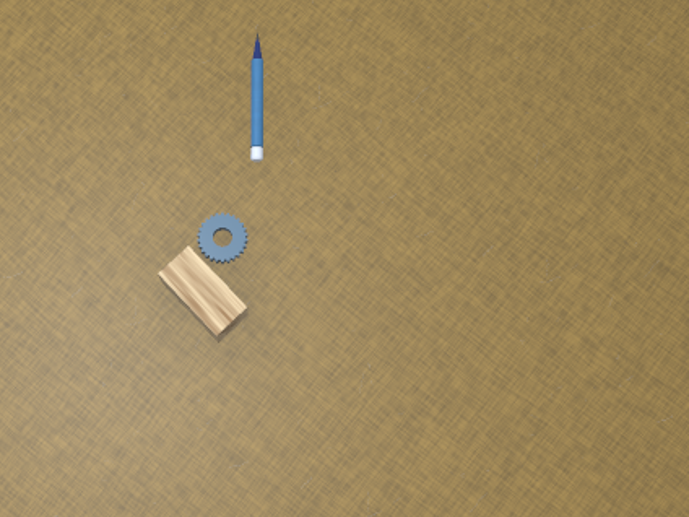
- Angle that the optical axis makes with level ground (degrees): 77
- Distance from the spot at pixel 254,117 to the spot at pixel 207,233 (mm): 88
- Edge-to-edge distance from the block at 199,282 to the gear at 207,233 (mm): 6
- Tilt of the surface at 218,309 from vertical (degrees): 90
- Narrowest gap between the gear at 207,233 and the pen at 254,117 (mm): 41
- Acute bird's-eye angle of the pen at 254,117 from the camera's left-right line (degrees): 89
